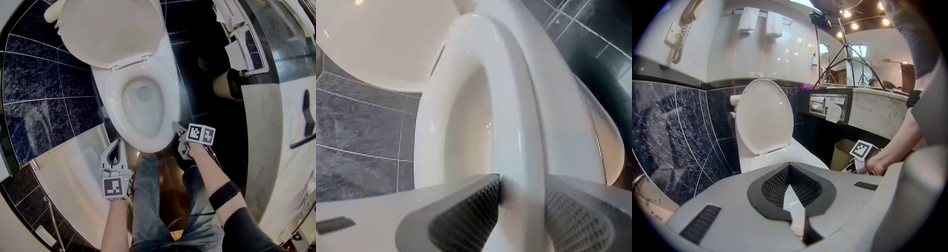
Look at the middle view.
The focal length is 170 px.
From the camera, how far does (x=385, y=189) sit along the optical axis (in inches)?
22.71

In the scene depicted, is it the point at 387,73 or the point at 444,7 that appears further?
the point at 387,73

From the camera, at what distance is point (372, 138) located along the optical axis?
0.651m

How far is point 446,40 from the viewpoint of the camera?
35.5cm

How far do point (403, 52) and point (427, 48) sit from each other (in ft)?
0.219

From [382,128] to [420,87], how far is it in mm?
336

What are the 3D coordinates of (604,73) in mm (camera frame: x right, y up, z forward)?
(378, 145, 390)

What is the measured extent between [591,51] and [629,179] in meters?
0.406

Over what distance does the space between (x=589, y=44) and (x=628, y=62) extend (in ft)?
0.519

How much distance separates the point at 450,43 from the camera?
0.323 metres

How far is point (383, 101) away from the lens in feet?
2.522

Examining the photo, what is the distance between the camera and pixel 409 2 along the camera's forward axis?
0.317 m

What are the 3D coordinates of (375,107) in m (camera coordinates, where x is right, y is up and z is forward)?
(-0.425, 0.066, 0.733)

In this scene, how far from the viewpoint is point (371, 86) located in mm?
777

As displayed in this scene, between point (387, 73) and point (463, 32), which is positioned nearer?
point (463, 32)

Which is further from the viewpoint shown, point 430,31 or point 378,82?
point 378,82

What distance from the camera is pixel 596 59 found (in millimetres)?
413

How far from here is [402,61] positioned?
428 millimetres

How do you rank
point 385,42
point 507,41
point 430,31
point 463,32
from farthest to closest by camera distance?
point 385,42 → point 430,31 → point 463,32 → point 507,41

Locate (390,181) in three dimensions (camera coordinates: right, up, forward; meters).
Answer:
(-0.289, -0.192, 0.600)

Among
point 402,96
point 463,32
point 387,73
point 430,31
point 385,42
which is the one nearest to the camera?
point 463,32

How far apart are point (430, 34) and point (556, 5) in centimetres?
55.2

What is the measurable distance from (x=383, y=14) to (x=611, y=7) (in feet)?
2.216
